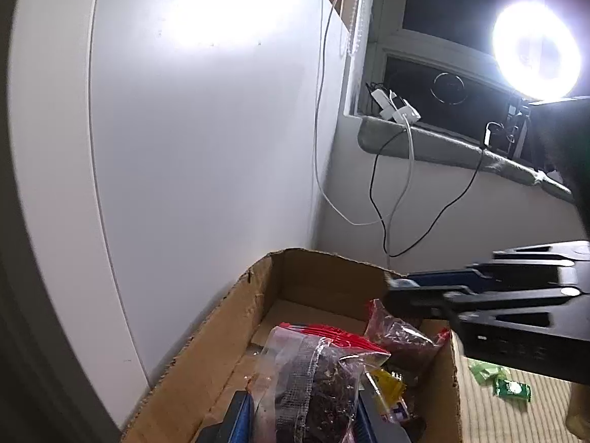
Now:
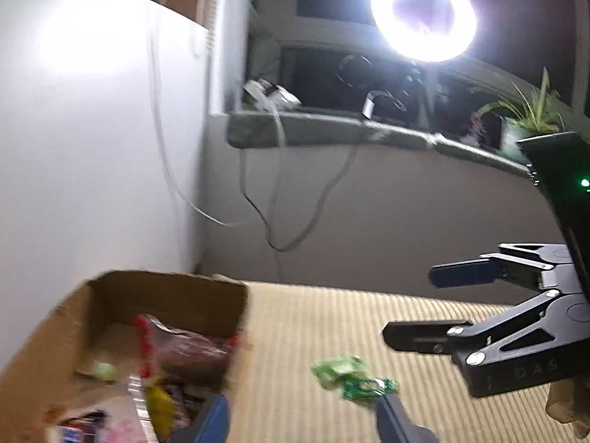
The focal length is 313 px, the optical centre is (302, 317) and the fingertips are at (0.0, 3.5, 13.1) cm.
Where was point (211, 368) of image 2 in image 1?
[424, 357]
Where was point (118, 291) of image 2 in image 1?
[297, 269]
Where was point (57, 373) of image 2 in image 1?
[237, 341]
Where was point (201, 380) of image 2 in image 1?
[412, 366]
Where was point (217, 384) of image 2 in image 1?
[427, 373]
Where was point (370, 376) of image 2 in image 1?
[510, 379]
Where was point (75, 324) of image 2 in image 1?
[256, 295]
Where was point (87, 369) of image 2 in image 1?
[261, 342]
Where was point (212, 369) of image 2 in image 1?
[424, 358]
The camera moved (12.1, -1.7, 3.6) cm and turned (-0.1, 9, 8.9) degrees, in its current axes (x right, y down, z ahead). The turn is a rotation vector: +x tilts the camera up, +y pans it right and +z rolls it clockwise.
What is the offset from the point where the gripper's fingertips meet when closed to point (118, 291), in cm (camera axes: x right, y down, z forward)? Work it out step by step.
Same point in image 1: (297, 269)
Lens distortion: too large to triangulate
Depth by eye: about 26.9 cm
Right of the camera: about -18.1 cm
Down from the camera: about -2.6 cm
Offset = (right, down, depth) - fingertips = (-18.1, -2.6, 26.9) - (0.0, 3.5, 13.1) = (-18.1, -6.1, 13.8) cm
Between the fingers? no
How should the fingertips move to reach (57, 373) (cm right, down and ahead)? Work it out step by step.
Same point in image 1: (237, 341)
Lens distortion: too large to triangulate
Depth by eye: about 20.4 cm
Right of the camera: about -21.0 cm
Down from the camera: about 4.8 cm
Offset = (right, down, depth) - fingertips = (-21.0, 4.8, 20.4) - (0.0, 3.5, 13.1) = (-21.0, 1.3, 7.3) cm
Between the fingers? no
